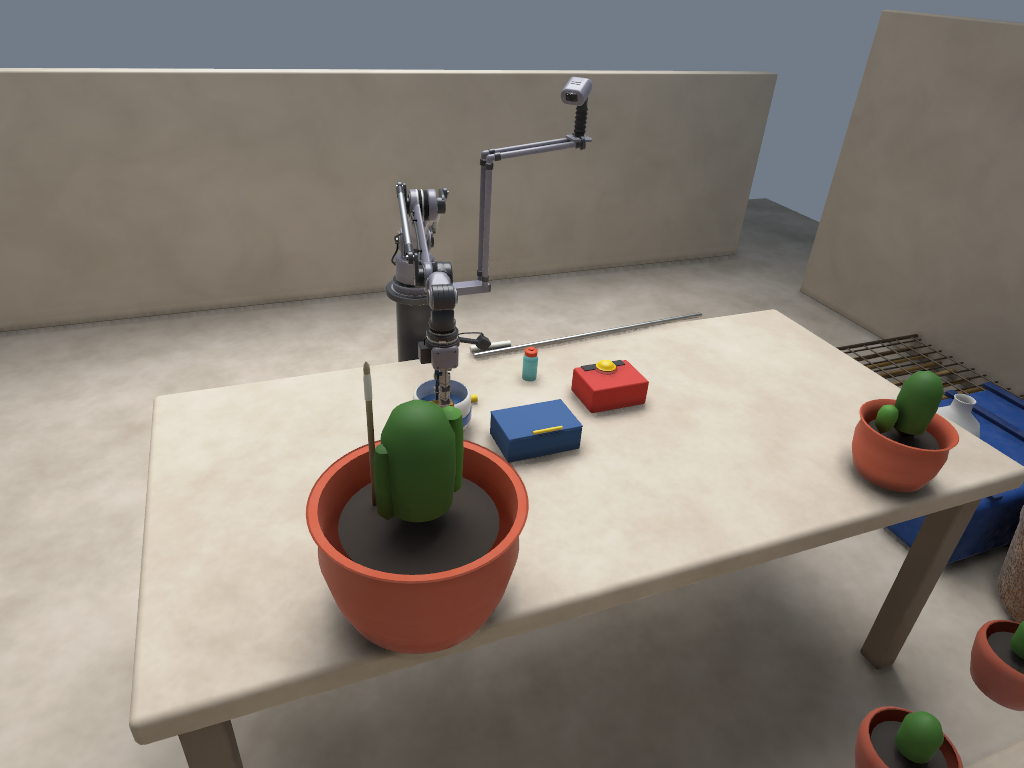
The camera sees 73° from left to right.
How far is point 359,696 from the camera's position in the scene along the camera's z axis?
6.143 feet

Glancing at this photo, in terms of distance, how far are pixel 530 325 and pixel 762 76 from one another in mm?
2204

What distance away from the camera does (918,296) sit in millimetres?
3661

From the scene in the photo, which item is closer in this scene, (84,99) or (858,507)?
(858,507)

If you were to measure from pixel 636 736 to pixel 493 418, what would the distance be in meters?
0.951

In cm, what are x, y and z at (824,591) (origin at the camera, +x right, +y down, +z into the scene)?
(103.2, 68.5, 228.3)

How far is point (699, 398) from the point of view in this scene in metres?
1.827

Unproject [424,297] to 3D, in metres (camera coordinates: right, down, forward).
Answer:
(-0.245, -0.242, 1.937)

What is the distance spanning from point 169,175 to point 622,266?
2.737 m

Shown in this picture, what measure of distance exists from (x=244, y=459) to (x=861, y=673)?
181.7 centimetres

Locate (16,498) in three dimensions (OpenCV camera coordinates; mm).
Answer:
(-1756, 406, 2450)

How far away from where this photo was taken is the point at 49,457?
2650 mm

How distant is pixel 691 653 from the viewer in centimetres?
204.8

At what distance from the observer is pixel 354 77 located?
11.310ft

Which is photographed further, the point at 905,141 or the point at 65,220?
the point at 905,141

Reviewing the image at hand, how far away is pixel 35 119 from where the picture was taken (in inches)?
120.43

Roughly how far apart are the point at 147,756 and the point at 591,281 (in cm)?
342.4

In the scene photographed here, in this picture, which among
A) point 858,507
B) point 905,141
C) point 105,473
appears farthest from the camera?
point 905,141

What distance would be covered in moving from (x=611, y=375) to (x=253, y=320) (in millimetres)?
2555

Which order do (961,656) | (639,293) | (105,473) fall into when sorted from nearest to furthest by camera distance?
1. (961,656)
2. (105,473)
3. (639,293)

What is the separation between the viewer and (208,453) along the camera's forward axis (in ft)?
4.990

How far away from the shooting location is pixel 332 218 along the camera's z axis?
376.2 centimetres
